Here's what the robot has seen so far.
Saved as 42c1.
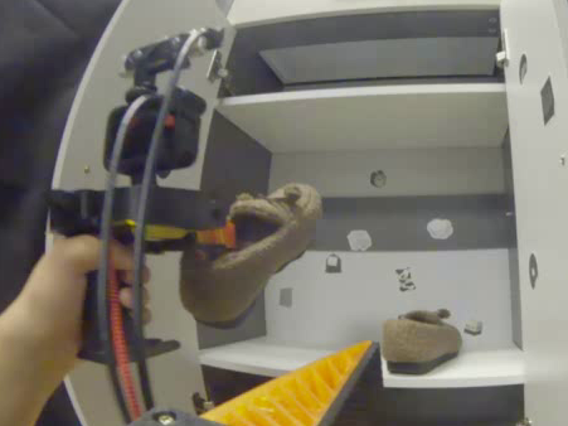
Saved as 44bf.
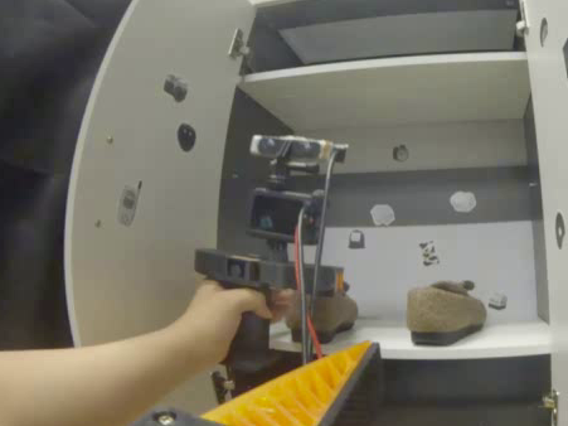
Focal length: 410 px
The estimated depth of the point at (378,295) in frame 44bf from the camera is 30.7 inches.
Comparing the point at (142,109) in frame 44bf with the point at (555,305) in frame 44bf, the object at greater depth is the point at (142,109) in frame 44bf.
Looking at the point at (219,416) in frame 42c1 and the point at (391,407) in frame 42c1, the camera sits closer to the point at (219,416) in frame 42c1.
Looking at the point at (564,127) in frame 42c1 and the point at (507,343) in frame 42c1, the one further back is the point at (507,343) in frame 42c1.
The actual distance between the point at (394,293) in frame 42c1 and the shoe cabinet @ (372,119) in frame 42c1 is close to 14.9 inches.
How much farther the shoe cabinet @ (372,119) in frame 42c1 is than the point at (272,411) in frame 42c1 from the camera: 22.1 inches.
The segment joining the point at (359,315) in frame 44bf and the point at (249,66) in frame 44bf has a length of 22.6 inches.
